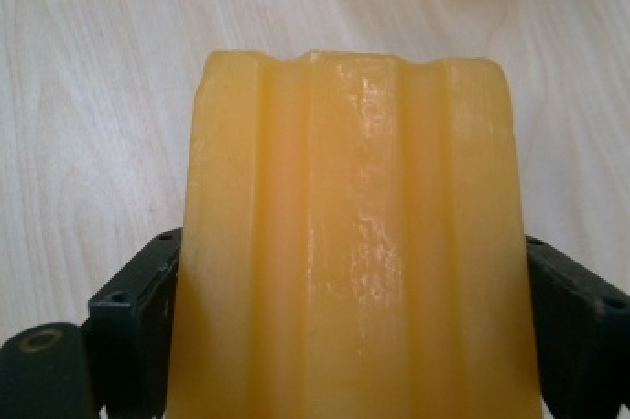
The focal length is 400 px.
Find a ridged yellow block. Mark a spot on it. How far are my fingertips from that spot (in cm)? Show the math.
Where the fingertips would meet: at (334, 242), depth: about 11.2 cm
Ridged yellow block: at (354, 326), depth: about 7.2 cm
Ahead = object depth - fingertip depth = 7.2 - 11.2 = -4.0 cm
Right of the fingertips: about 0.0 cm
Down from the fingertips: about 1.3 cm
Straight-line distance = sqrt(ahead^2 + right^2 + down^2) = sqrt((-4.0)^2 + 0.0^2 + 1.3^2) = 4.2 cm
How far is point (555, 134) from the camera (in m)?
0.158
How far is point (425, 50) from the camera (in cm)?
16.2
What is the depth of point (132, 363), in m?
0.064
